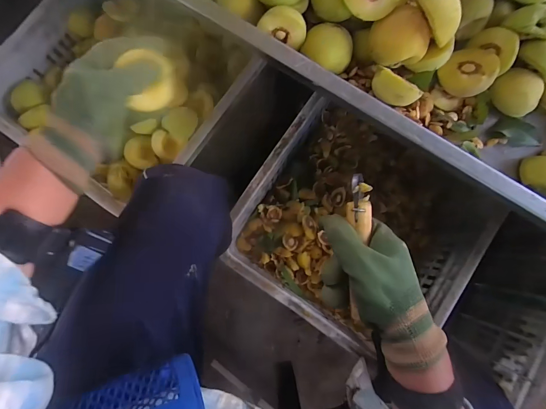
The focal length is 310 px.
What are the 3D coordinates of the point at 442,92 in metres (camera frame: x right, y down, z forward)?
(0.209, -0.138, 0.382)

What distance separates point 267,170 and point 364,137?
255 millimetres

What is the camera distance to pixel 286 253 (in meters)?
0.56

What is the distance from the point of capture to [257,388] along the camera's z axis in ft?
2.21

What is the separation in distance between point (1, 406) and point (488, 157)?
490 millimetres

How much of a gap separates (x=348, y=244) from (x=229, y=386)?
53.6cm

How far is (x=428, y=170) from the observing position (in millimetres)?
633

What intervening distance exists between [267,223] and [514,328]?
1.584 feet

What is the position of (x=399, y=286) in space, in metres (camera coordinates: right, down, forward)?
(0.109, 0.070, 0.267)

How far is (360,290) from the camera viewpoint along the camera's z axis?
10.81 inches

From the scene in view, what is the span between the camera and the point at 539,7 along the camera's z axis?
1.085ft

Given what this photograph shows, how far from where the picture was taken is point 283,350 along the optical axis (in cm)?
71.2

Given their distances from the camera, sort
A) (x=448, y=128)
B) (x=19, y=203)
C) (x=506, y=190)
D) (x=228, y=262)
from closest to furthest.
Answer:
(x=19, y=203) < (x=506, y=190) < (x=448, y=128) < (x=228, y=262)

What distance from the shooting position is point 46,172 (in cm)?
25.0

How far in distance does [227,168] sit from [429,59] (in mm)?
505

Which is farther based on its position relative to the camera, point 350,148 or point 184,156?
point 350,148

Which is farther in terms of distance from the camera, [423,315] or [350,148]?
[350,148]

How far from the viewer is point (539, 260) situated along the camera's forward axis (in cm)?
53.5

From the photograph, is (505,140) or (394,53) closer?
(394,53)

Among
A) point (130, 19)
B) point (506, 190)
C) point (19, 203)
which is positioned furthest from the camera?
point (130, 19)

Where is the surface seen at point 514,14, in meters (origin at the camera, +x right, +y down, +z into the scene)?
(0.270, -0.212, 0.347)

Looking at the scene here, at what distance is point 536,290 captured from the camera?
54.1cm

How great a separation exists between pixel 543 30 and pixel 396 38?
15.5 cm
